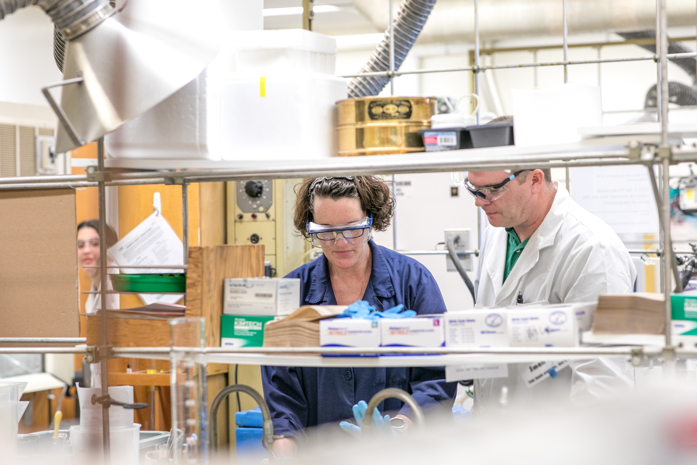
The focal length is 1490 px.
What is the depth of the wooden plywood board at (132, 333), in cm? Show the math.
Opposite edges: (86, 330), (169, 334)
Real size ≈ 17.7 cm
Apparent size = √((169 − 86)² + (334 − 330)²) = 83 px
Distance = focal length × real size / apparent size = 1490 × 17.7 / 83 = 317.7 cm
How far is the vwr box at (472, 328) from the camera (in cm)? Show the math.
Opposite edges: (444, 327), (506, 327)
Real size ≈ 12.5 cm
Apparent size = 506 − 444 = 62 px
Distance = focal length × real size / apparent size = 1490 × 12.5 / 62 = 300.4 cm
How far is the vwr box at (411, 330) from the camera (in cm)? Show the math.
Opposite edges: (380, 331), (444, 332)
Real size ≈ 12.8 cm
Apparent size = √((444 − 380)² + (332 − 331)²) = 64 px
Distance = focal length × real size / apparent size = 1490 × 12.8 / 64 = 298.0 cm
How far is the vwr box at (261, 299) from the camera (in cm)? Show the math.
Opposite edges: (224, 295), (300, 297)
Real size ≈ 15.8 cm
Apparent size = √((300 − 224)² + (297 − 295)²) = 76 px
Distance = focal length × real size / apparent size = 1490 × 15.8 / 76 = 309.8 cm
